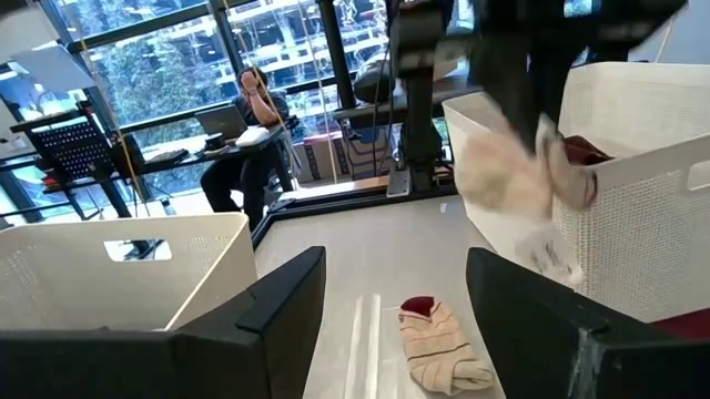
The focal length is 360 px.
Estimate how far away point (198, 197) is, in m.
3.165
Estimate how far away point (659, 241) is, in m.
0.316
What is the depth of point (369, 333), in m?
0.468
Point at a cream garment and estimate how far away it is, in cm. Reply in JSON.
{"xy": [505, 176], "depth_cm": 26.7}
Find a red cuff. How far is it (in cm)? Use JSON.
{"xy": [418, 305], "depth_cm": 46.9}
